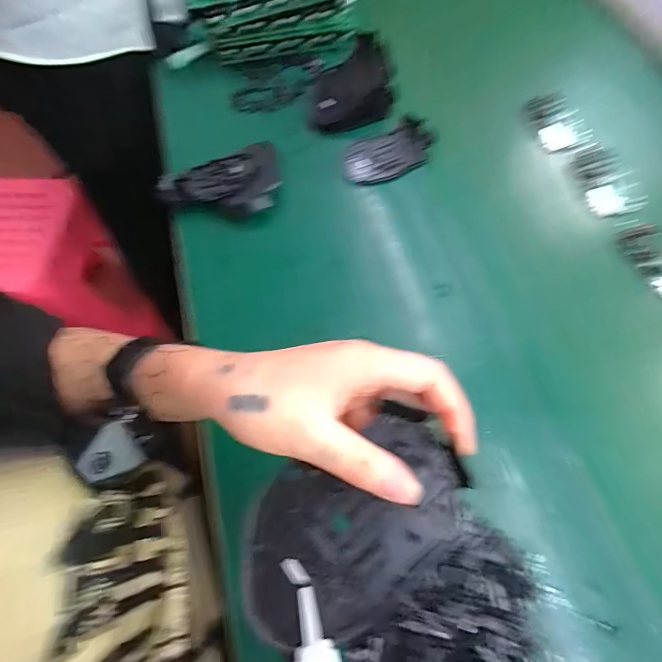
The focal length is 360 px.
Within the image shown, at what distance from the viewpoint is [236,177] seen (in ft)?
1.360

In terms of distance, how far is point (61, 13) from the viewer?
43.6cm

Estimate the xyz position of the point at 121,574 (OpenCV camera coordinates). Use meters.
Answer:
(-0.124, 0.145, 0.234)

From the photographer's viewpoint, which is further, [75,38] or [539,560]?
[75,38]

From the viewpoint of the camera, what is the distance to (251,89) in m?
0.487

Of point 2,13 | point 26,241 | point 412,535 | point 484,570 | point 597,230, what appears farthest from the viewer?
point 26,241

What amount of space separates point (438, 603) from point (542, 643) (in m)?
0.077

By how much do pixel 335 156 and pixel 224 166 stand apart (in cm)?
13.4

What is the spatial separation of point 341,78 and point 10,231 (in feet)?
2.603

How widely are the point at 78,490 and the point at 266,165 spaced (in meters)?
0.353

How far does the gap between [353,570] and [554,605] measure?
0.656ft

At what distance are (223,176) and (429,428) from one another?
37.7 centimetres

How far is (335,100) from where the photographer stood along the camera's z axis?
432 mm

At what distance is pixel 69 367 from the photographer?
276mm

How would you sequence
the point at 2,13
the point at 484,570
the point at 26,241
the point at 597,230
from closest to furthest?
the point at 484,570, the point at 597,230, the point at 2,13, the point at 26,241

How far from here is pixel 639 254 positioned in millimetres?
351

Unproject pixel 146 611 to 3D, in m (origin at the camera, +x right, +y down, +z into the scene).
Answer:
(-0.111, 0.170, 0.236)

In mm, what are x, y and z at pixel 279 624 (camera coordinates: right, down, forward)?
(-21, 126, 164)

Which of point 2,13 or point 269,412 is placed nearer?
point 269,412

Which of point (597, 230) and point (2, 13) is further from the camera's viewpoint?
point (2, 13)

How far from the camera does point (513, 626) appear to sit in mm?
252

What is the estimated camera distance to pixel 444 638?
0.832ft

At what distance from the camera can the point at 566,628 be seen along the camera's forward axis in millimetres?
255
